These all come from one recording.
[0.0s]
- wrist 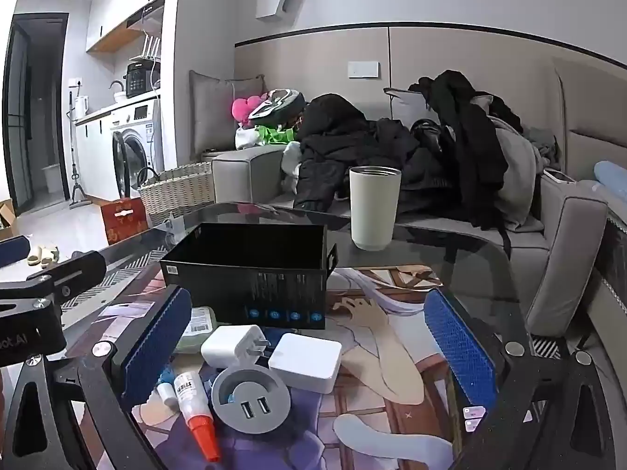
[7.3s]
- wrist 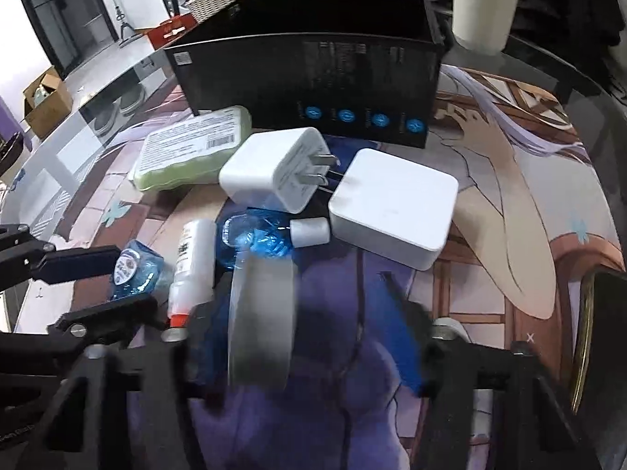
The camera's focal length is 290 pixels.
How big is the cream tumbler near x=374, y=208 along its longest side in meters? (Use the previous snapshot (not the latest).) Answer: 0.146
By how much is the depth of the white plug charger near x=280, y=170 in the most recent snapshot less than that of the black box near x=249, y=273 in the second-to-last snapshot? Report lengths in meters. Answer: 0.142
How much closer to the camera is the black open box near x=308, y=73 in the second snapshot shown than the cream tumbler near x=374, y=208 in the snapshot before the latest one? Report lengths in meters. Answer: 0.290
